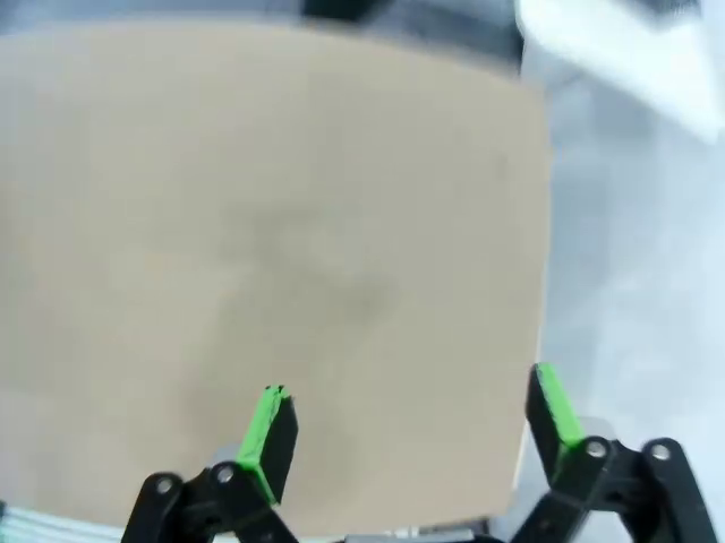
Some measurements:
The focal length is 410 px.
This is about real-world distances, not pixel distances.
- I'd like to know the distance between the spot at (214,448) and the spot at (128,39).
- 18.2 inches
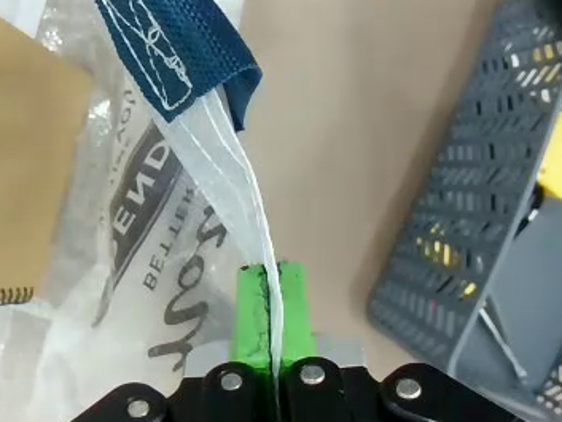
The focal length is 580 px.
- I'd like to know the distance between the spot at (427,88) and the spot at (505,207).
- 5.3 inches
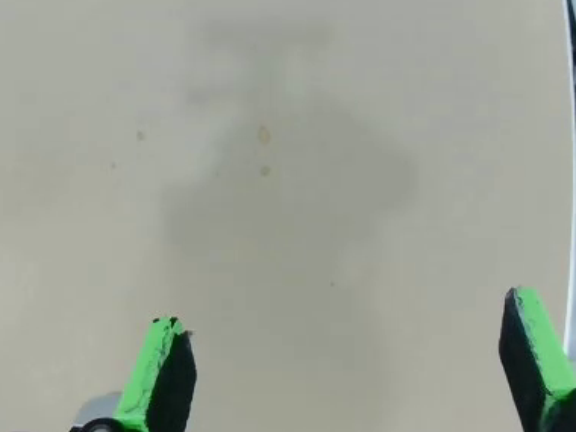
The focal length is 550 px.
- I'd like to know the distance between the spot at (391,381) and the spot at (346,234).
- 4.4 inches
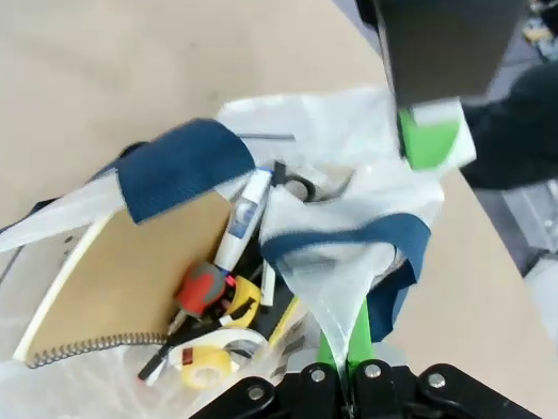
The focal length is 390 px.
- I'd like to know the distance between the spot at (498,344) and the spot at (17,34).
- 27.6 inches
